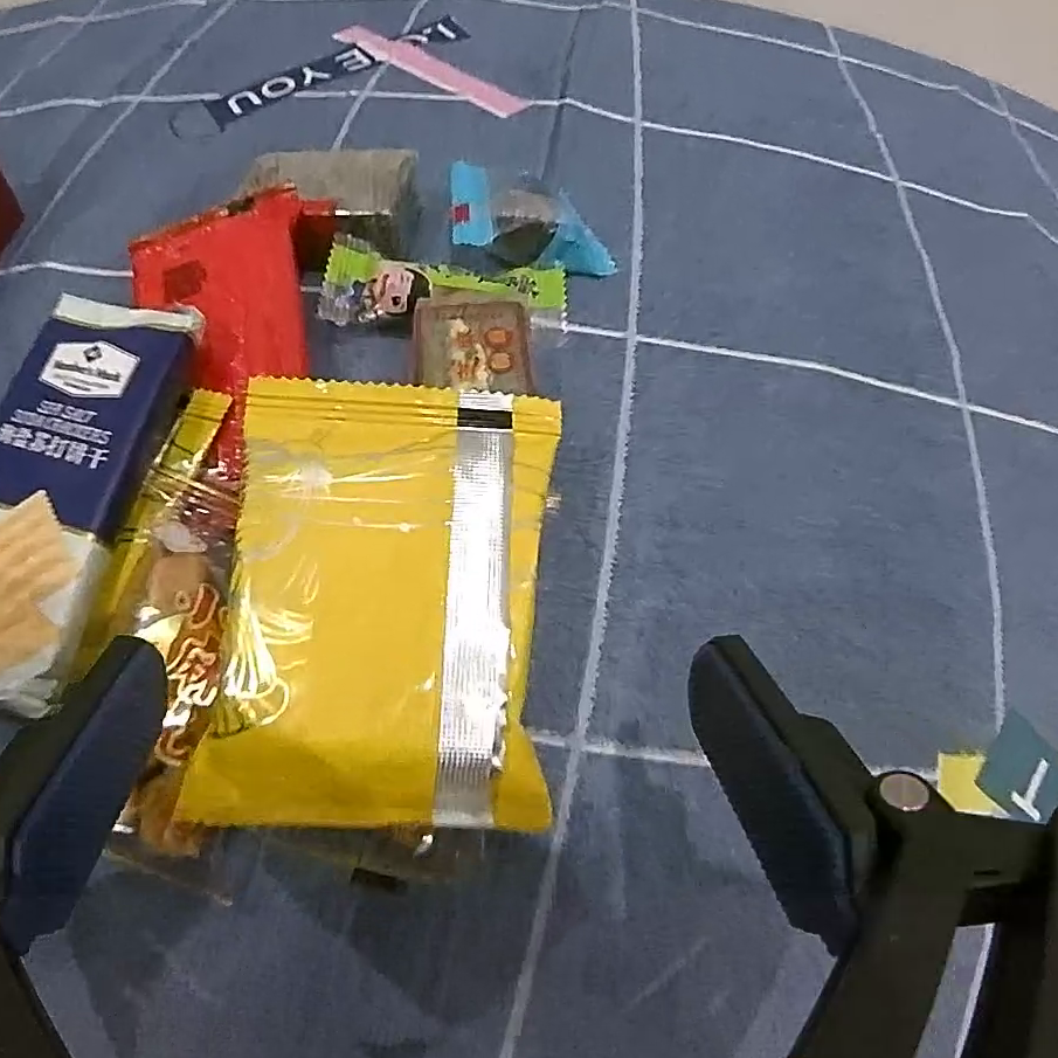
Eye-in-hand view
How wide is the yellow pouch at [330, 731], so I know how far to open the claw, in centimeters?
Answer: 6.0 centimeters
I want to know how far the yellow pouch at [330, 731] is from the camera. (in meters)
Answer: 0.126 meters
